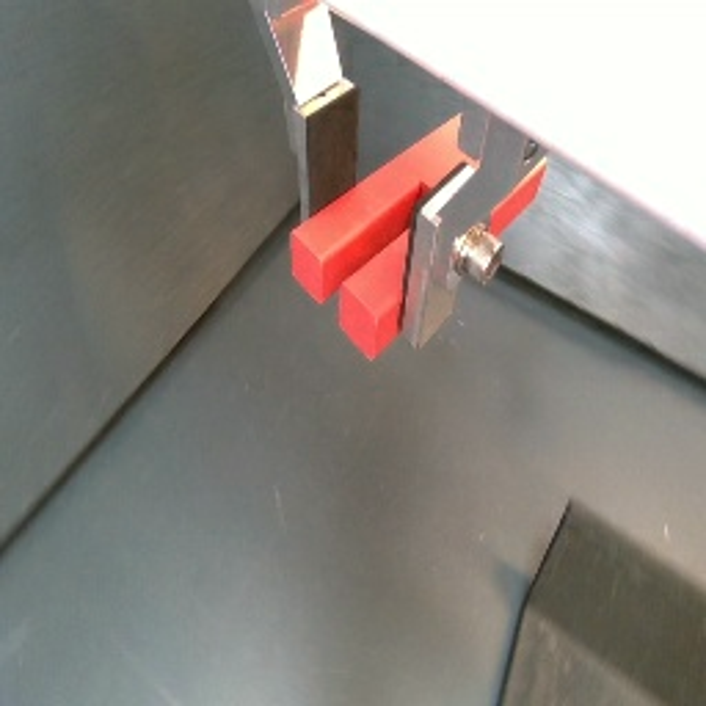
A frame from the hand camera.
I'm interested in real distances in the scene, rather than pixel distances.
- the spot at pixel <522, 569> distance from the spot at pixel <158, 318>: 212 millimeters
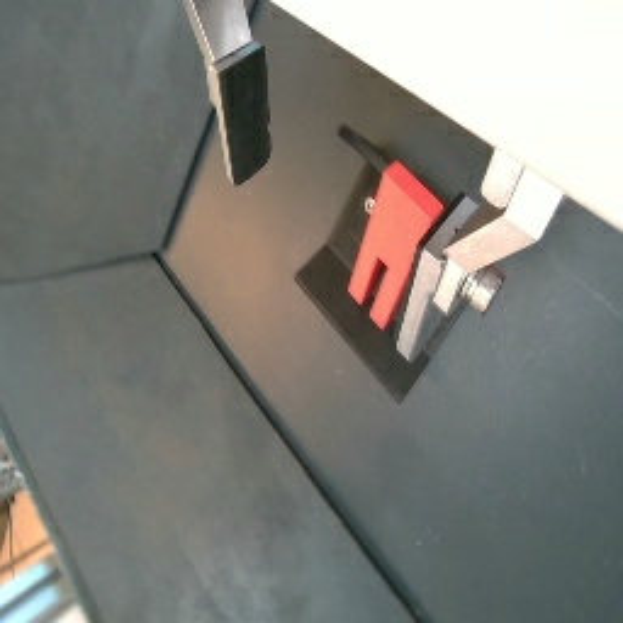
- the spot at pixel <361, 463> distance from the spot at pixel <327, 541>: 64 millimeters
